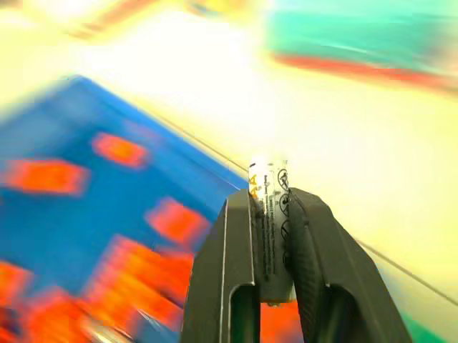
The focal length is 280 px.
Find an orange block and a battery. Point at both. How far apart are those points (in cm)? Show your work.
Orange block: at (117, 149), depth ~ 29.0 cm
Battery: at (268, 173), depth ~ 8.9 cm
Gap across the image ~ 12.7 cm
Depth gap = 29.0 - 8.9 = 20.1 cm
Distance = sqrt(gap across the image**2 + depth gap**2) = sqrt(12.7**2 + 20.1**2) = 23.8 cm
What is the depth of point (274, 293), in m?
0.08
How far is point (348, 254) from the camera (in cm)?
6.3
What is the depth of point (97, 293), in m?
0.20
